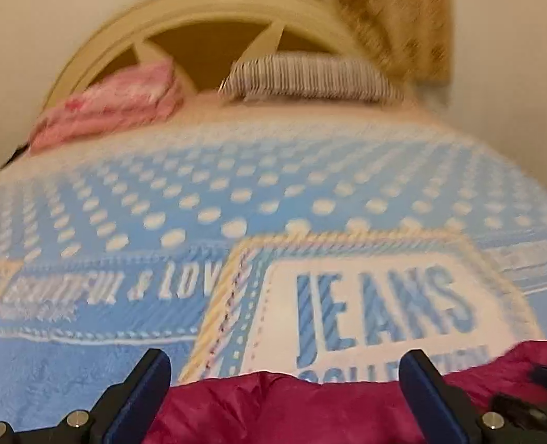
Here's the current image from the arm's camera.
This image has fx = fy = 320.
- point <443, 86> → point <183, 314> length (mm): 1636
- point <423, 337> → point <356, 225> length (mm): 178
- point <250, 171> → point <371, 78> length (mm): 805
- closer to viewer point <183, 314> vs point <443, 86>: point <183, 314>
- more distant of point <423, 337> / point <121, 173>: point <121, 173>
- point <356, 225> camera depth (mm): 387
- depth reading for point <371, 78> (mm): 1065
